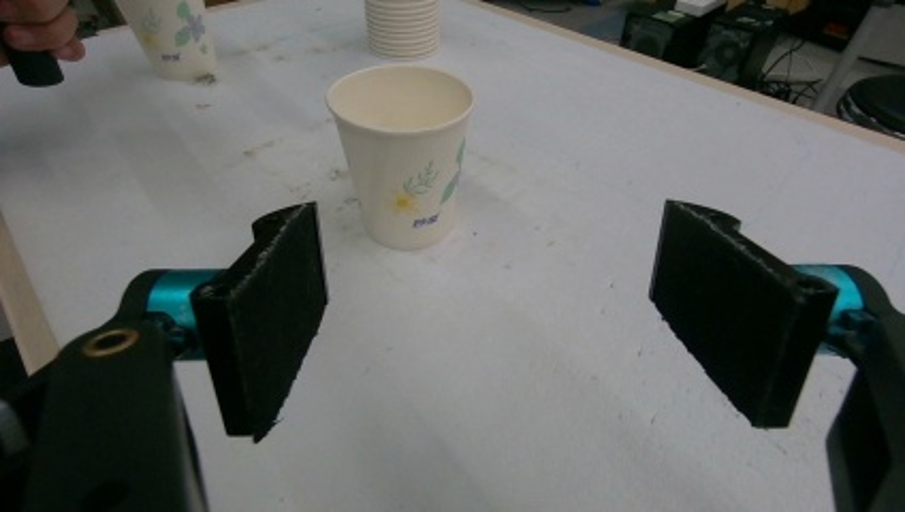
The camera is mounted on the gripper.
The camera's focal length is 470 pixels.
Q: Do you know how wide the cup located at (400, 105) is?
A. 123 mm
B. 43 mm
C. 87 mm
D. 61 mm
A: D
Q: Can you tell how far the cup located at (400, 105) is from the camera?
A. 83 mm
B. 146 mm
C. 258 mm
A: C
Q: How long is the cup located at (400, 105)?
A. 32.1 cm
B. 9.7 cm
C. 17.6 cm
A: B
